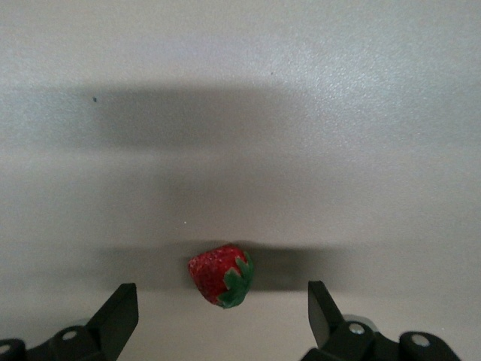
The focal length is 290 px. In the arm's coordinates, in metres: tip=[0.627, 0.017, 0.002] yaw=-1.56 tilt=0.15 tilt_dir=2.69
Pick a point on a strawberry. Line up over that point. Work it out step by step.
Strawberry: pixel (221, 275)
Spot straight below the gripper: (223, 287)
Error right in the image ≈ 0.000 m
Error up in the image ≈ 0.014 m
Image right, in the arm's axes = (cos(yaw), sin(yaw)) = (cos(-1.56), sin(-1.56)) = (0.011, -1.000)
Image up, in the arm's axes = (-sin(yaw), cos(yaw)) = (1.000, 0.011)
Move = error right × image right + error up × image up = 0.000 × (0.011, -1.000) + 0.014 × (1.000, 0.011) = (0.014, 0.000) m
Target = tip + move = (0.627, 0.017) + (0.014, 0.000) = (0.641, 0.017) m
Distance to move = √(0.014² + 0.000²) = 0.014 m
Already lined up (within 0.02 m)? 0.014 < 0.02, so yes
